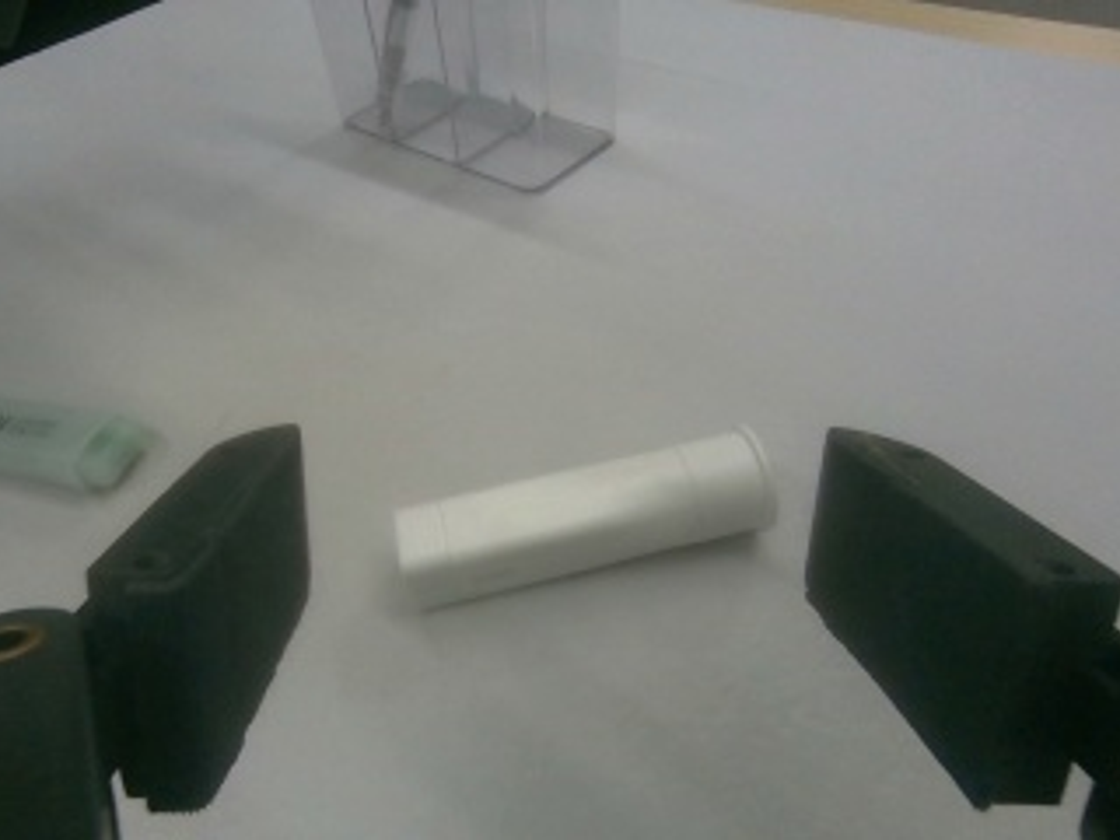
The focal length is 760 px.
Before I do anything, I need to know how wide the white tube is. A rough figure will do.
Answer:
Just about 24 mm.
From this vantage point, how far off is the white tube? A rough figure will do.
Answer:
Roughly 177 mm from the viewpoint.
What's the real length of the white tube, longest dimension? A rough figure will do.
Answer:
Looks like 88 mm.
